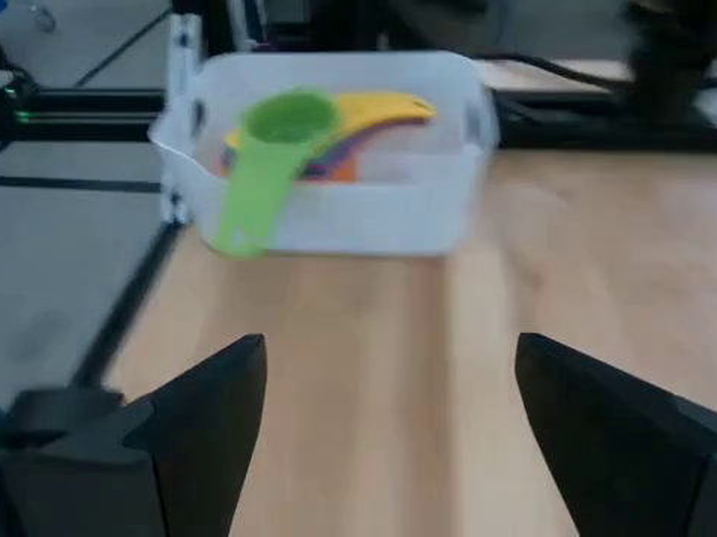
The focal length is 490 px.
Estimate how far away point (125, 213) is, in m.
1.696
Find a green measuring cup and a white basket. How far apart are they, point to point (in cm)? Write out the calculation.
Green measuring cup: at (291, 123), depth ≈ 30.4 cm
White basket: at (398, 213), depth ≈ 28.1 cm
Offset across the image ≈ 8.7 cm
Depth offset = 30.4 - 28.1 = 2.3 cm
Distance = √(offset across the image² + depth offset²) = √(8.7² + 2.3²) = 9.0 cm
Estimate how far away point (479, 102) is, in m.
0.292
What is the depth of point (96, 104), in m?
0.449
